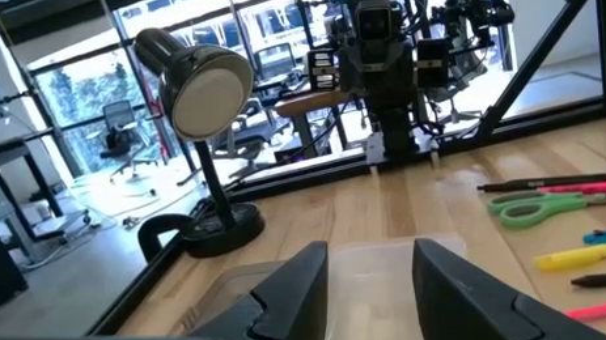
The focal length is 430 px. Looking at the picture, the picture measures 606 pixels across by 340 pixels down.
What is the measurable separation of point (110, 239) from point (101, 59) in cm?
203.1

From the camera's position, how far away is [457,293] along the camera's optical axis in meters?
0.073

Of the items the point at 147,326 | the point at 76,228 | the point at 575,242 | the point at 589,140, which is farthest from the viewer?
the point at 76,228

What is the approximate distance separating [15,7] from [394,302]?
5.383 metres

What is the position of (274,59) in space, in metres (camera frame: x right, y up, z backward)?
(-0.263, 1.043, -4.088)

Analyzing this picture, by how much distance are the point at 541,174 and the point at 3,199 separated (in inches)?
165.80

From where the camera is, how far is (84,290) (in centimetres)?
279.6

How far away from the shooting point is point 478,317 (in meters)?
0.065

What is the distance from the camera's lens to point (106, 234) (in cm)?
378.5

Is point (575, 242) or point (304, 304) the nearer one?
point (304, 304)

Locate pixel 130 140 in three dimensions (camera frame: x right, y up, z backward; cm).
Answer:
(-183.6, 31.0, -468.4)

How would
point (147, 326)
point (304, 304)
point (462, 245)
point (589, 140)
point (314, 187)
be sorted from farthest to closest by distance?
point (314, 187) → point (589, 140) → point (147, 326) → point (462, 245) → point (304, 304)

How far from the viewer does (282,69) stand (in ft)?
13.360

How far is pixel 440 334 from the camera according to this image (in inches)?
3.23

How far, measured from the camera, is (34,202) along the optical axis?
408.4 centimetres

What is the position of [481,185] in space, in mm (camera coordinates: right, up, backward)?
(247, -21, -570)

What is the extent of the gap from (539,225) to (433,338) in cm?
41.2

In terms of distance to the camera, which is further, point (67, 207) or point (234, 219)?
point (67, 207)

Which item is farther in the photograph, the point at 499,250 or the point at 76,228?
the point at 76,228

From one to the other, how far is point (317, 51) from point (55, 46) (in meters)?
4.878

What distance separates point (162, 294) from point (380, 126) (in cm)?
43.7

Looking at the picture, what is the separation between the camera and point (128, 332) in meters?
0.486

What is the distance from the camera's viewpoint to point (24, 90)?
14.783ft
